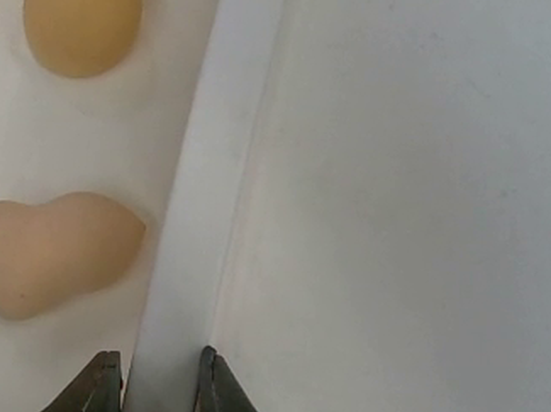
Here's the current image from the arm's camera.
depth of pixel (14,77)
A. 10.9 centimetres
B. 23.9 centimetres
B

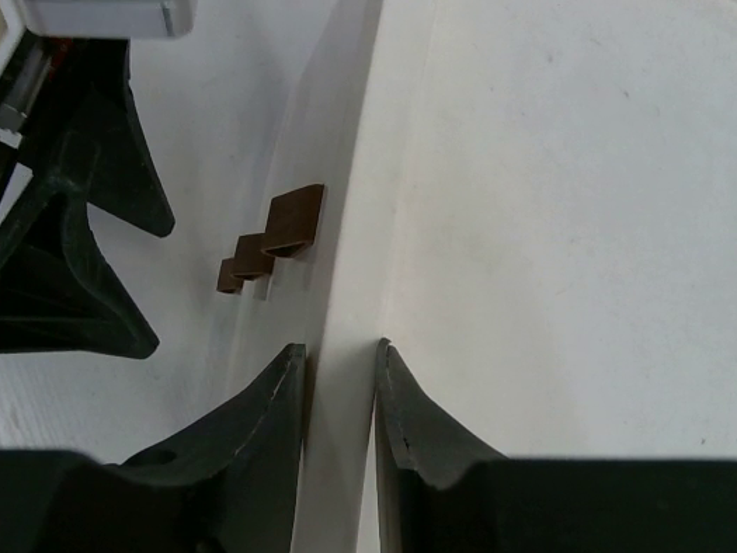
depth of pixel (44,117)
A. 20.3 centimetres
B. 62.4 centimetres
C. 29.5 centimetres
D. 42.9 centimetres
A

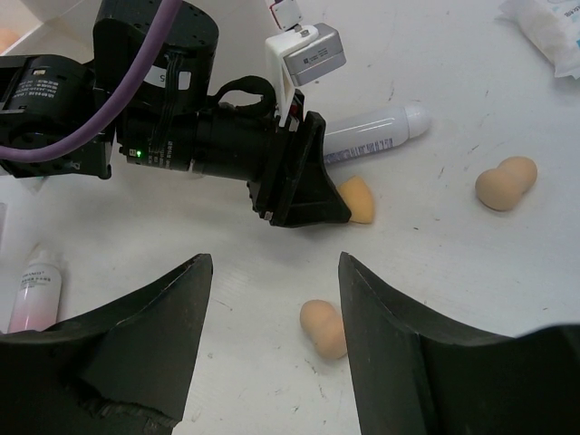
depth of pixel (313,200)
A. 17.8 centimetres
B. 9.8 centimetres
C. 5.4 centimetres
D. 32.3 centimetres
D

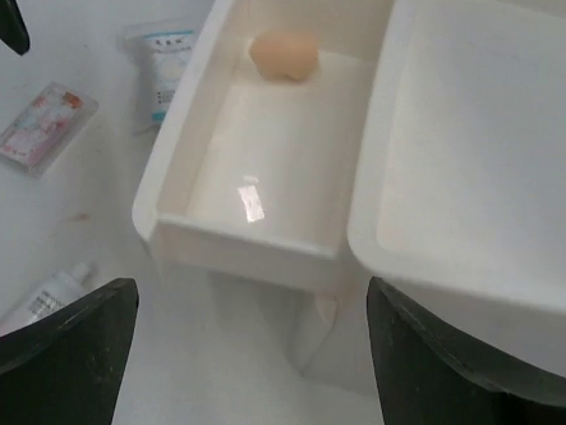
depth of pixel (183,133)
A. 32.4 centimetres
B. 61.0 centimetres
A

